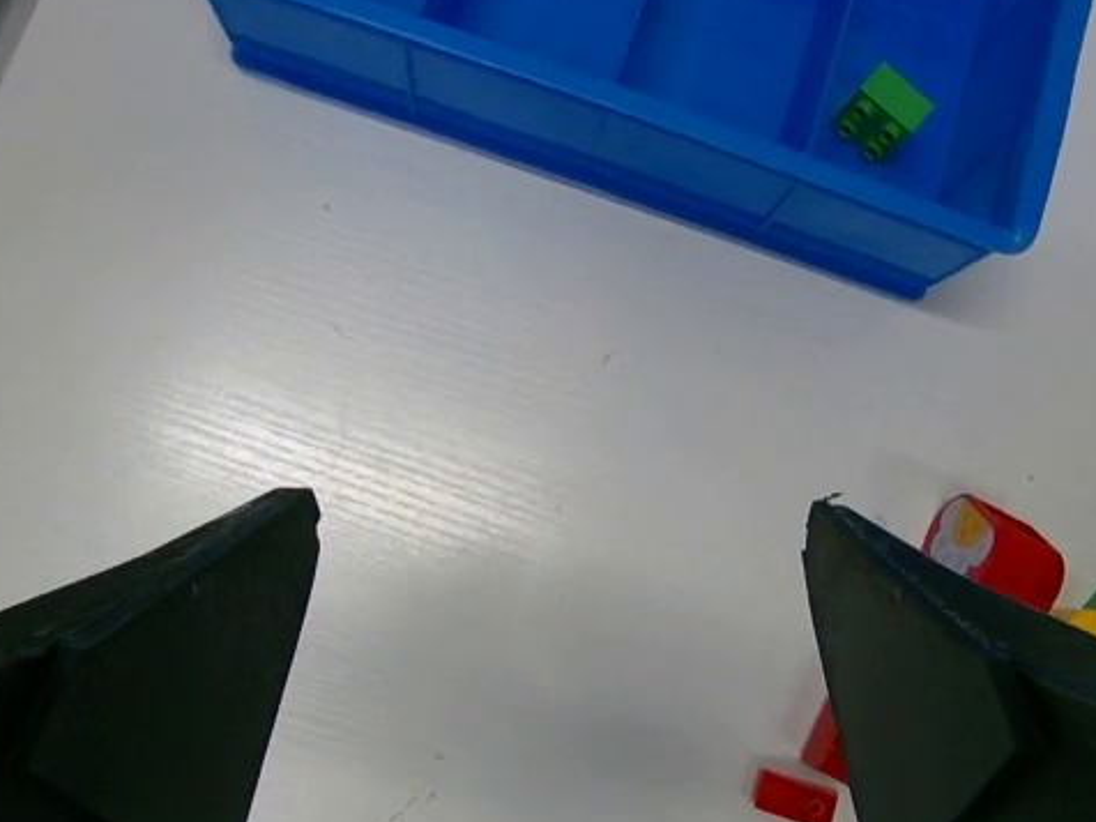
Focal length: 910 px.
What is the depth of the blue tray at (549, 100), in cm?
38.2
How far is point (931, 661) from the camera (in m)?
0.093
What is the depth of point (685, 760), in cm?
38.0
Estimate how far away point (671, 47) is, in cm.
42.6
